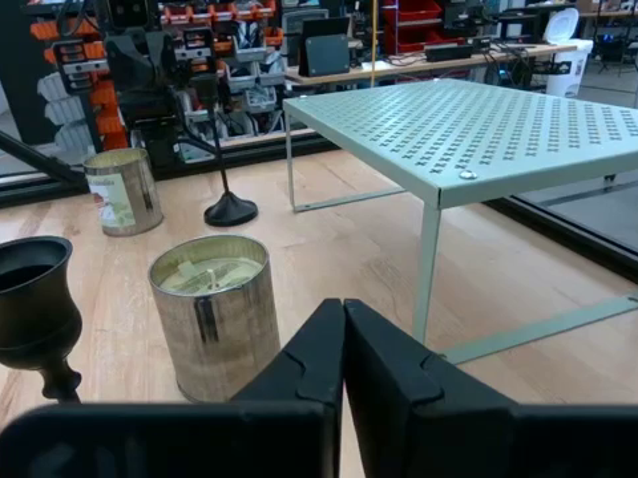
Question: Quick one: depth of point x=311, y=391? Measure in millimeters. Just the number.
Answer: 61

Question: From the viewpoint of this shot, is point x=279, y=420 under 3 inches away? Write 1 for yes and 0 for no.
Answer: 1

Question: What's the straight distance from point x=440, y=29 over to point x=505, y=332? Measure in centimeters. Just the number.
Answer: 383.9

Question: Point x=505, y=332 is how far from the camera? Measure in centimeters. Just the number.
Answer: 31.9

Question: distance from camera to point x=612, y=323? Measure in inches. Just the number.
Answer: 12.6

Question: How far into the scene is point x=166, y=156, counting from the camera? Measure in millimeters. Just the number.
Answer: 674

